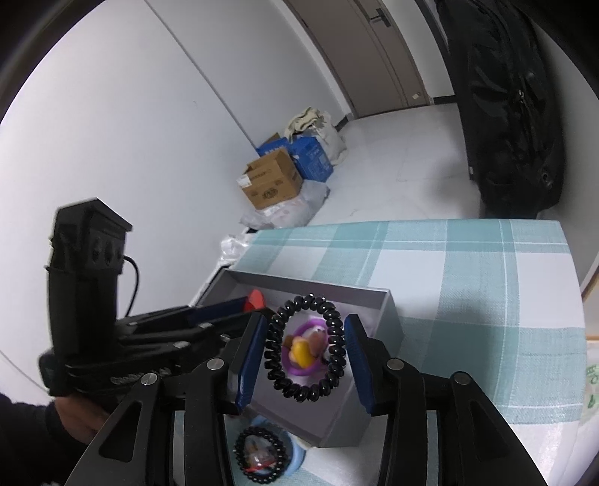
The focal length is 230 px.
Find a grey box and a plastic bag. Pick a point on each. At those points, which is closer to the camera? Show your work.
Grey box: at (336, 421), depth ~ 9.0 cm
Plastic bag: at (292, 213), depth ~ 107.4 cm
Comparison: 9.0 < 107.4
Answer: grey box
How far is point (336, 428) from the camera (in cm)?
9.1
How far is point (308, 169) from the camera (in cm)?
123.6
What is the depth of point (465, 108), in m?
0.284
